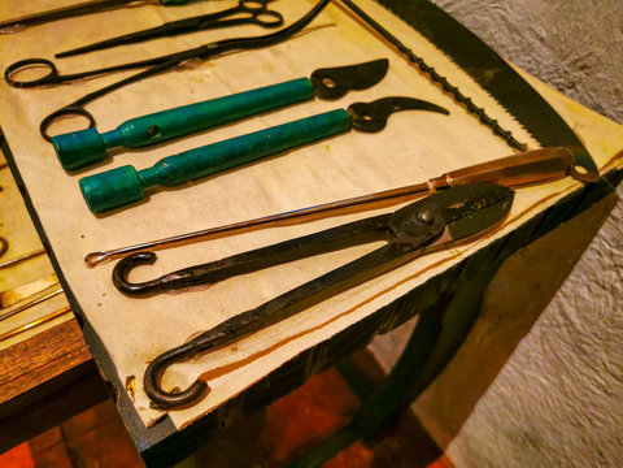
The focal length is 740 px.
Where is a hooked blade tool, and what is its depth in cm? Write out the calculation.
Location: (478, 172)
Endpoints: (85, 258), (571, 156)
Apparent span = sqrt((571 - 85)^2 + (258 - 156)^2) = 497 px
Real span: about 39.9 cm
Distance = focal length * real span / apparent span = 740 * 39.9 / 497 = 59.4 cm
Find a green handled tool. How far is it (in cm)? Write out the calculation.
Location: (240, 152)
Endpoints: (82, 194), (443, 108)
Apparent span = sqrt((443 - 82)^2 + (194 - 108)^2) = 371 px
Real span: about 29.3 cm
Distance = focal length * real span / apparent span = 740 * 29.3 / 371 = 58.4 cm
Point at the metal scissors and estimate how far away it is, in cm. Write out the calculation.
Location: (397, 250)
Endpoints: (144, 375), (510, 191)
Apparent span = sqrt((510 - 144)^2 + (375 - 191)^2) = 410 px
Real span: about 29.7 cm
Distance = focal length * real span / apparent span = 740 * 29.7 / 410 = 53.6 cm
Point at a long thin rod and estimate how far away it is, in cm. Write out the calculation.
Location: (256, 221)
Endpoints: (85, 260), (427, 185)
Apparent span = sqrt((427 - 85)^2 + (260 - 185)^2) = 350 px
Real span: about 25.0 cm
Distance = focal length * real span / apparent span = 740 * 25.0 / 350 = 52.9 cm
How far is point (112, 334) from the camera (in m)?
0.50
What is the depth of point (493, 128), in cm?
65.7
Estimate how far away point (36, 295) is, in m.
0.58
